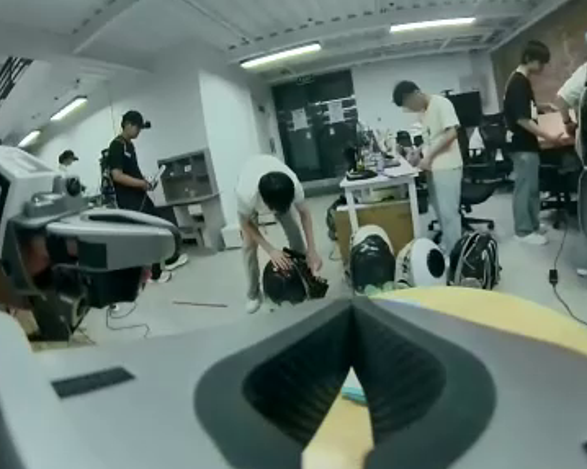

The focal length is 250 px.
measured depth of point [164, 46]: 2.82 m
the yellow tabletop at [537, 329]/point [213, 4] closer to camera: the yellow tabletop at [537, 329]
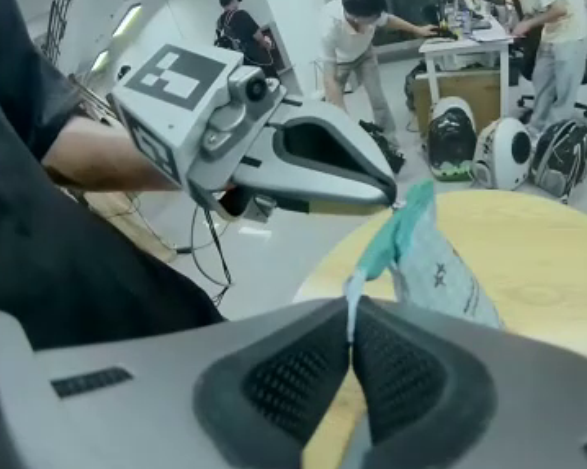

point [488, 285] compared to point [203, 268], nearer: point [488, 285]
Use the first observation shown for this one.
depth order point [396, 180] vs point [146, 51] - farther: point [146, 51]
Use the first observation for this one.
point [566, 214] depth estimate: 1.52 m
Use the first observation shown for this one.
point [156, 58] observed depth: 3.02 m
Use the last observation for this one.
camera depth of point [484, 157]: 1.05 m
